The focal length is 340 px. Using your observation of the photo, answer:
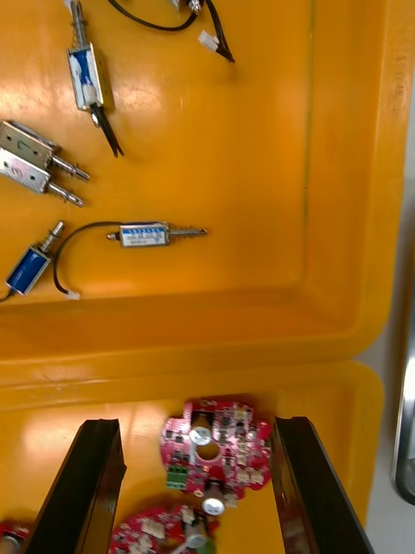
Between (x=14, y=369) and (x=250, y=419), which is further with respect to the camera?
(x=250, y=419)

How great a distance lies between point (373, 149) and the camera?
15.1 cm

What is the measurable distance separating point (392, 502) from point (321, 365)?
0.226 metres

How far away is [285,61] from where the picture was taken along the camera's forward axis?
197 millimetres

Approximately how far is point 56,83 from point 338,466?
0.940 ft

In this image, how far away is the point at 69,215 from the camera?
21.2cm

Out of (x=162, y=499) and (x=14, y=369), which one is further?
(x=162, y=499)

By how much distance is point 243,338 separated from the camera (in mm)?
176

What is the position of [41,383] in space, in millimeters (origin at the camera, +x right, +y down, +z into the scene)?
(-80, 58, 170)

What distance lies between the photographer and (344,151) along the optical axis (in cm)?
17.3

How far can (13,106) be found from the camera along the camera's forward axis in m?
0.192

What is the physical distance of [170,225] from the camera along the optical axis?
0.716 ft

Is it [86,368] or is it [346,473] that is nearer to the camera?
[86,368]

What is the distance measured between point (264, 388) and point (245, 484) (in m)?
0.128

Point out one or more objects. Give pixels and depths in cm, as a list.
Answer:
- red circuit board (216, 447): 25.9 cm

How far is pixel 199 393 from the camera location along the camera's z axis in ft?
0.588

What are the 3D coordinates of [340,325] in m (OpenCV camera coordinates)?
(0.076, 0.030, 0.182)

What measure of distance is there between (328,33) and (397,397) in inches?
10.11
